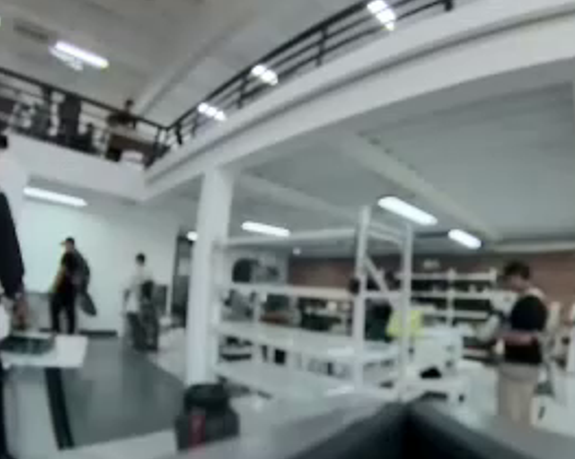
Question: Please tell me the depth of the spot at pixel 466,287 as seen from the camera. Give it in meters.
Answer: Around 5.916 m.

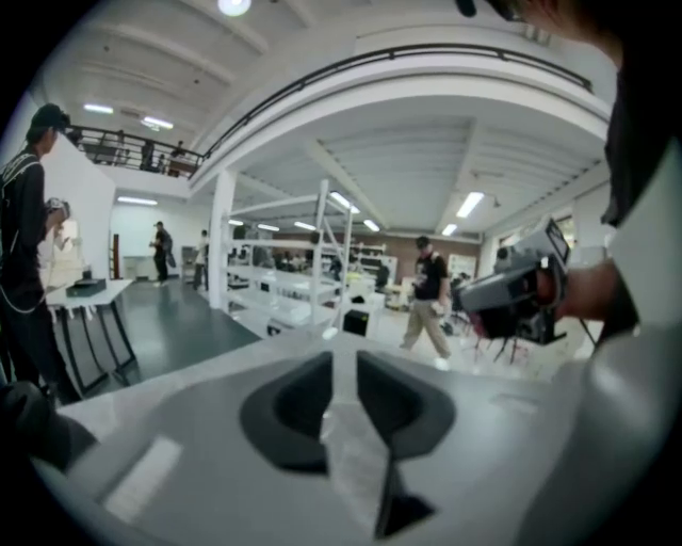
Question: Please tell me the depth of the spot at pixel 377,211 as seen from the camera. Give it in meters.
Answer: Around 4.540 m.

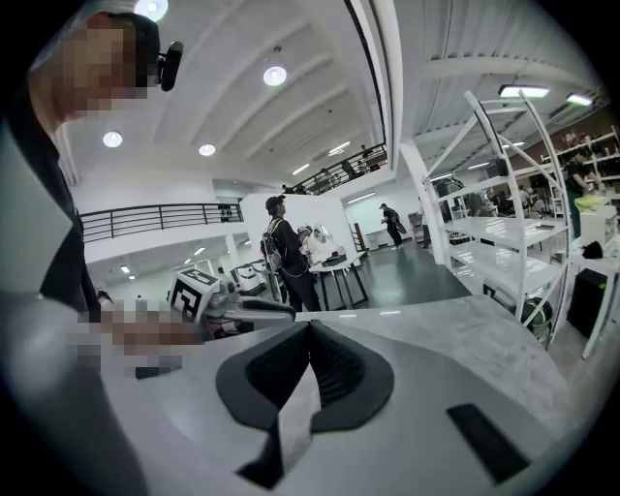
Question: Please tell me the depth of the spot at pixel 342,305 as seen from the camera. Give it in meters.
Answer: Around 2.199 m.

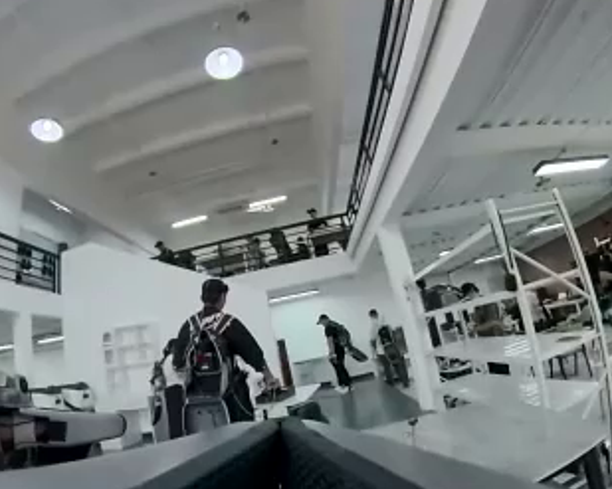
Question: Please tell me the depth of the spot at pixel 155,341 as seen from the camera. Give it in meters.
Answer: Around 4.194 m.

